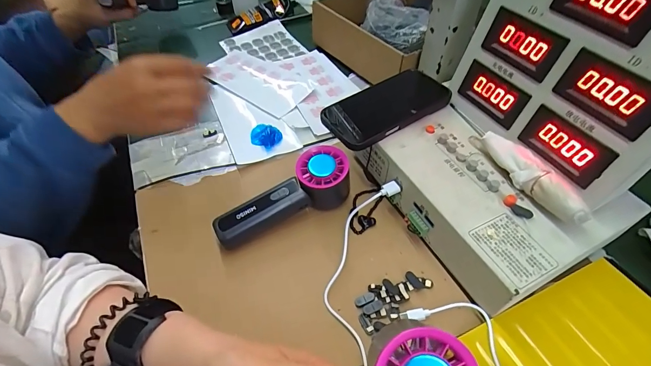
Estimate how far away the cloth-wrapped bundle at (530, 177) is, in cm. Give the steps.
Endpoints: (472, 136), (583, 223)
True size ≈ 13.4 cm
Apparent size = √((583 - 472)² + (223 - 136)²) = 141 px
Focal length ≈ 340 px
Distance = focal length · true size / apparent size = 340 · 13.4 / 141 = 32.3 cm
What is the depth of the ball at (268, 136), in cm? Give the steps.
Endpoints: (250, 136), (282, 136)
True size ≈ 4.5 cm
Apparent size = 282 - 250 = 32 px
Distance = focal length · true size / apparent size = 340 · 4.5 / 32 = 47.8 cm
